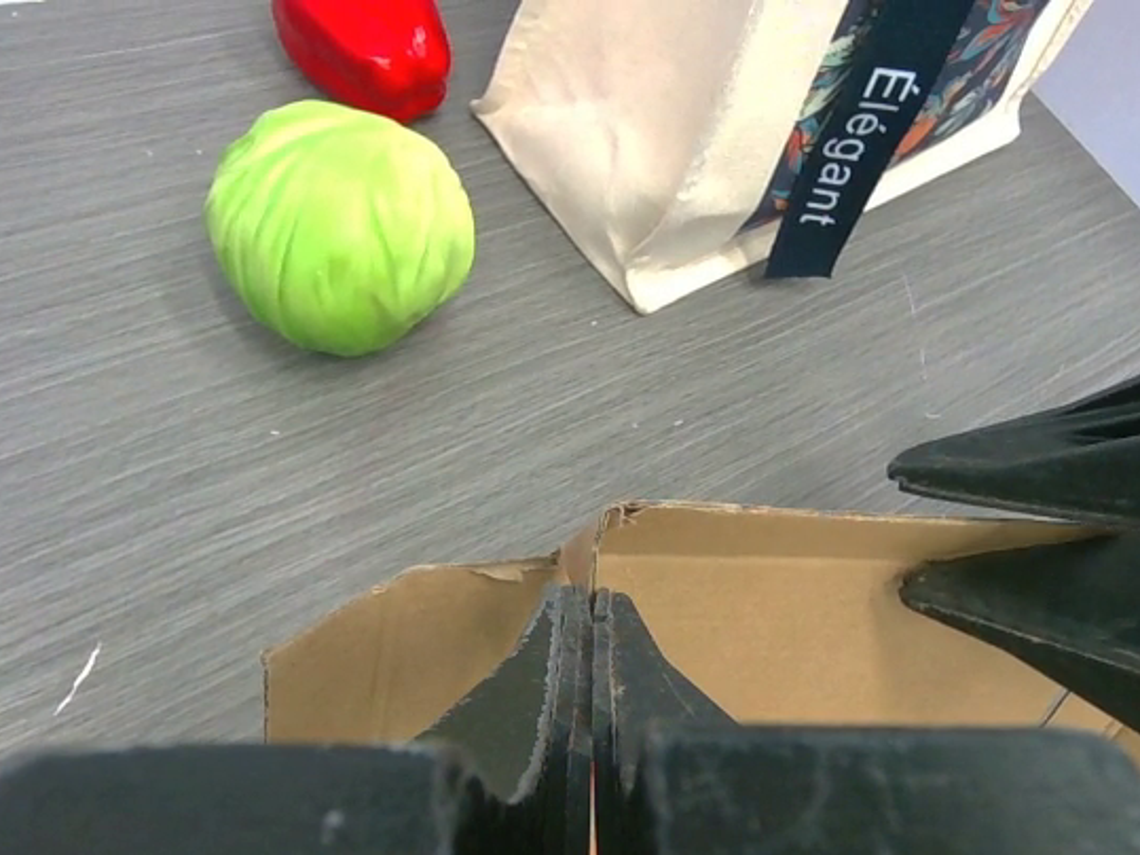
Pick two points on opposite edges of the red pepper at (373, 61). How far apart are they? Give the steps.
True size ≈ 7.6 cm
Edge pixels: (292, 61), (449, 61)
Apparent size = 449 − 292 = 157 px
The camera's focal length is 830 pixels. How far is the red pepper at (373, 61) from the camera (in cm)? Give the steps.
Depth = focal length × true size ÷ apparent size = 830 × 7.6 ÷ 157 = 40.2 cm
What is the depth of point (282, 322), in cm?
30.6
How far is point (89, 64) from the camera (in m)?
0.386
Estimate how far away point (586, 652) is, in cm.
11.1
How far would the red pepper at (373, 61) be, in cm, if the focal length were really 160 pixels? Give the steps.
Depth = focal length × true size ÷ apparent size = 160 × 7.6 ÷ 157 = 7.7 cm
